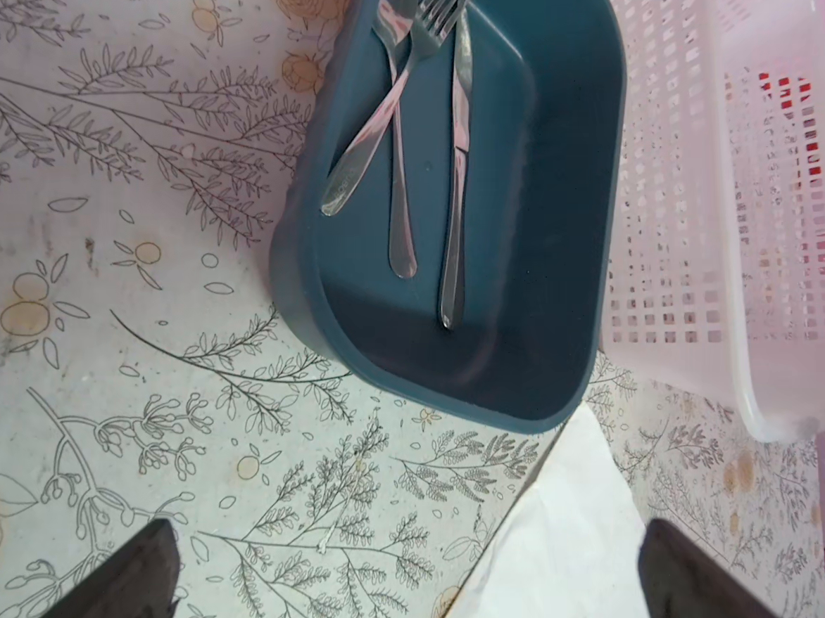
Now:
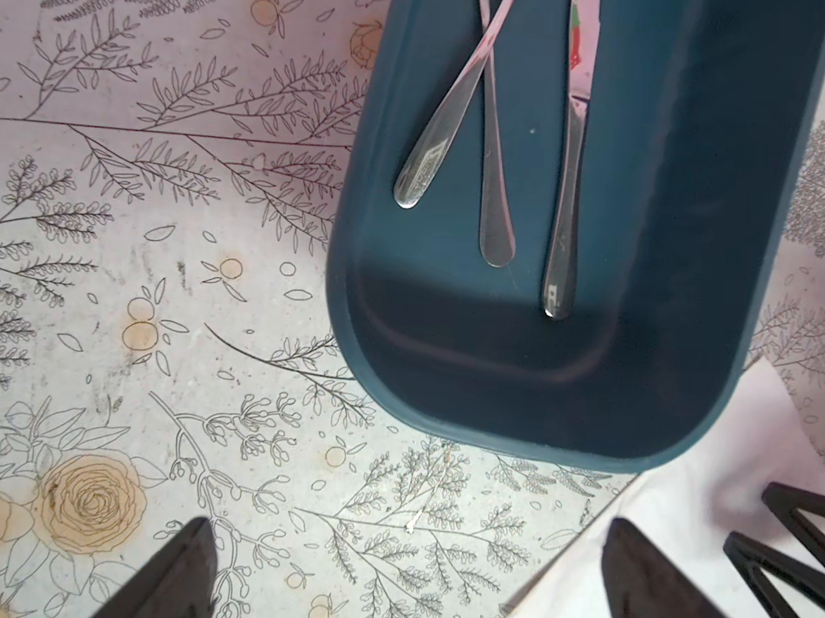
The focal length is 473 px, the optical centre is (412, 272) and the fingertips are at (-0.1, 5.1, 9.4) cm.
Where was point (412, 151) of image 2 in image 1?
[336, 167]
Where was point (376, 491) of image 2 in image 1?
[289, 506]
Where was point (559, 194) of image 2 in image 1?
[449, 221]
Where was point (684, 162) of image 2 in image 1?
[534, 210]
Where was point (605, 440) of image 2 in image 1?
[511, 410]
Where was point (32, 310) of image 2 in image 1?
out of view
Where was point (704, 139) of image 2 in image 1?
[547, 193]
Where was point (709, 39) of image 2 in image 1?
[542, 125]
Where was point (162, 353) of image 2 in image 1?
[51, 341]
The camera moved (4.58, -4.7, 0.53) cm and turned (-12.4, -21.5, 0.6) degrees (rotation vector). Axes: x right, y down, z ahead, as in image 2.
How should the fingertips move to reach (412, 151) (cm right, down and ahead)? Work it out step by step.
Match in image 1: (336, 167)
Lens distortion: small
With the camera's turn undone = (336, 167) rotated by (12.4, 21.5, -0.6) degrees = (516, 49)
Parallax in x = 516 - 412 = 104 px
Pixels from centre = 516 - 412 = 104 px
Depth = (focal length · move right - pixels from centre · move ahead) / parallax = (473 · 4.58 - 104 · 0.53) / 104 = (2166.34 - 55.12) / 104 = 2111.22 / 104 = 20.3 cm
Right of the camera ≈ 0.0 cm
Down from the camera ≈ -4.9 cm
Offset = (right, down, depth) - fingertips = (0.0, -4.9, 20.3) - (-0.1, 5.1, 9.4) = (0.1, -10.0, 10.9) cm
If I closed now, would that point be between the fingertips? no
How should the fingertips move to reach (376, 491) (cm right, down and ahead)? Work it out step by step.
Match in image 1: (289, 506)
Lens distortion: small
With the camera's turn undone = (289, 506) rotated by (12.4, 21.5, -0.6) degrees = (474, 385)
Parallax in y = 385 - 491 = -106 px
Pixels from centre = 385 - 272 = 113 px
Depth = (focal length · move down - pixels from centre · move ahead) / parallax = (473 · (-4.7) - 113 · 0.53) / (-106) = (-2223.1 - 59.89) / (-106) = -2282.99 / (-106) = 21.5 cm
Right of the camera ≈ -1.6 cm
Down from the camera ≈ 9.3 cm
Offset = (right, down, depth) - fingertips = (-1.6, 9.3, 21.5) - (-0.1, 5.1, 9.4) = (-1.5, 4.2, 12.1) cm
If I closed now, would that point be between the fingertips? no
